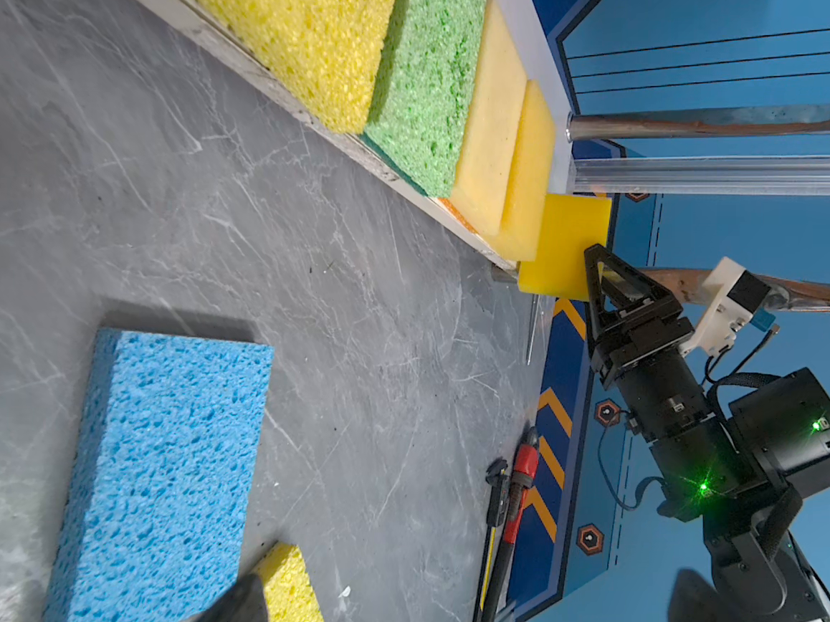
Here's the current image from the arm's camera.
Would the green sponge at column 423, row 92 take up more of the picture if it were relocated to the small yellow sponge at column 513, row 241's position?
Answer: No
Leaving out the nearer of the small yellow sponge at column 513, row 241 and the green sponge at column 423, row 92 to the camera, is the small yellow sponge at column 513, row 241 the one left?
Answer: Yes
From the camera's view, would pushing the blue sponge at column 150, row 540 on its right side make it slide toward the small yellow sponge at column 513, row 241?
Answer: No
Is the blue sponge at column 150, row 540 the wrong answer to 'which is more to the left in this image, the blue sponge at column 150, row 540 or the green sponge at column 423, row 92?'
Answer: No
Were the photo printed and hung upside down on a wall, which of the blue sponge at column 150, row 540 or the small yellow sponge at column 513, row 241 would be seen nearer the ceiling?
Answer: The blue sponge
